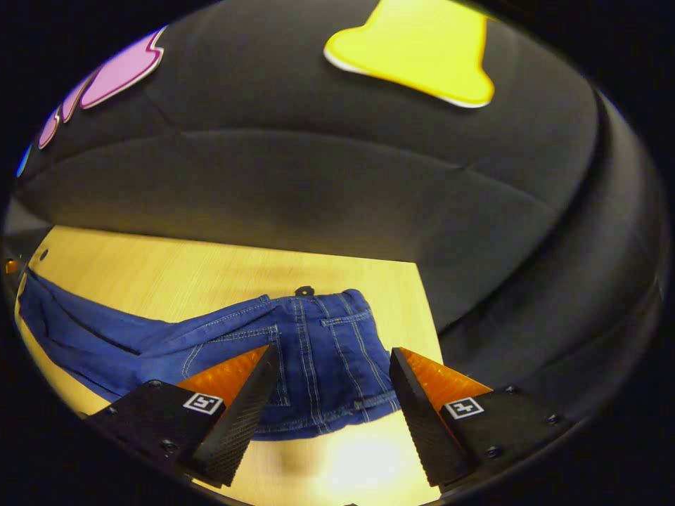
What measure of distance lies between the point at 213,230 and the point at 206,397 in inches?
12.27

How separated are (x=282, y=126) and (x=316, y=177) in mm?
82

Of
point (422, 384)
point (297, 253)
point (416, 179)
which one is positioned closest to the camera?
point (422, 384)

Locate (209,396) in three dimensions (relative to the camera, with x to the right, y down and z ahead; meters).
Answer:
(-0.055, 0.070, 0.066)

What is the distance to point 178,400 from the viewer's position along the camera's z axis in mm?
55

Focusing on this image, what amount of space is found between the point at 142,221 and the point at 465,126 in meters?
0.501

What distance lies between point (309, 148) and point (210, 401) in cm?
25.6

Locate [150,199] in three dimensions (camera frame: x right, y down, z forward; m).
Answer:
(-0.283, -0.095, 0.244)

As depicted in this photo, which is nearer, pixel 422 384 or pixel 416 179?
pixel 422 384

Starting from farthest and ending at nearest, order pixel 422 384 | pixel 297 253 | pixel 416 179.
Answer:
1. pixel 297 253
2. pixel 416 179
3. pixel 422 384

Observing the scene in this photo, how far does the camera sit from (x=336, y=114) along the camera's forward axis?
0.619ft

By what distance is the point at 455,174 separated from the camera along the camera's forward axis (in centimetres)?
24.5

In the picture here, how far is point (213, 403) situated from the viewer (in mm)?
61

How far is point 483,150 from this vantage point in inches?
8.11

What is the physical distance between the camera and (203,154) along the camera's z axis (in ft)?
0.676

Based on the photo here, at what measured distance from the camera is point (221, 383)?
0.279ft

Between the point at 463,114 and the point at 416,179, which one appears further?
the point at 416,179

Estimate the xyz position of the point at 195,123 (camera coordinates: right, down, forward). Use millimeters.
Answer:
(-153, -163, 170)

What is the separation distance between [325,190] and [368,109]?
125mm

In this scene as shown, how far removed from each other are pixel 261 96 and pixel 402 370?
283 millimetres

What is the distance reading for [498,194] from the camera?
261 mm

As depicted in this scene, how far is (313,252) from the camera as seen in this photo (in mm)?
387

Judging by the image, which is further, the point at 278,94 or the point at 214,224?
the point at 214,224
